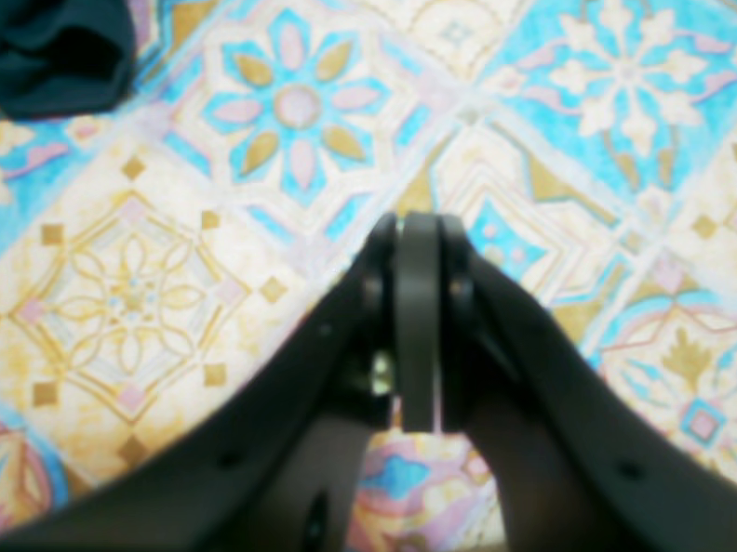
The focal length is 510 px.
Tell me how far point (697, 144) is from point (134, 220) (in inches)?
7.89

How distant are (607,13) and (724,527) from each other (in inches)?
7.71

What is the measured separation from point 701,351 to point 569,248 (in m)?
0.056

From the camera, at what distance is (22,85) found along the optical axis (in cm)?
18.5

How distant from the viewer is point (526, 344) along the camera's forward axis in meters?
0.076

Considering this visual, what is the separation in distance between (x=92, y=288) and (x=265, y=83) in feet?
0.298

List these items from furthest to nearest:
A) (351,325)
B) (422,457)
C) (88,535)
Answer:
(422,457) → (351,325) → (88,535)

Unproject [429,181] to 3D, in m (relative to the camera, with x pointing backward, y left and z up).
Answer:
(-0.177, -0.022, 0.033)

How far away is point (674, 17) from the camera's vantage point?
0.185 metres

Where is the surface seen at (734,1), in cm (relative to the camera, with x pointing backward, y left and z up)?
(-18.5, -14.3, 10.8)

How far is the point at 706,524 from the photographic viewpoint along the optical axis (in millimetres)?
47

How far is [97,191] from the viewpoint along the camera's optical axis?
0.183 m

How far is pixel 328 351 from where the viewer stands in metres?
0.079

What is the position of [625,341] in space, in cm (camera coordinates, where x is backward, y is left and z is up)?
(-16.3, -8.7, -2.2)

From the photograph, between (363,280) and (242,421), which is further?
(363,280)

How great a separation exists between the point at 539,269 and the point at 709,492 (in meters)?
0.123

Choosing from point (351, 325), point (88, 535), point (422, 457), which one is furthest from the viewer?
point (422, 457)

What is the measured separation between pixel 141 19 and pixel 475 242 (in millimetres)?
145

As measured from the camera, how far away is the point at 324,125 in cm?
18.3

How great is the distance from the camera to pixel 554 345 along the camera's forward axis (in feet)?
0.249

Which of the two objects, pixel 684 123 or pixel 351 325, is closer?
pixel 351 325

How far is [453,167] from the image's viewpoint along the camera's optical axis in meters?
0.178
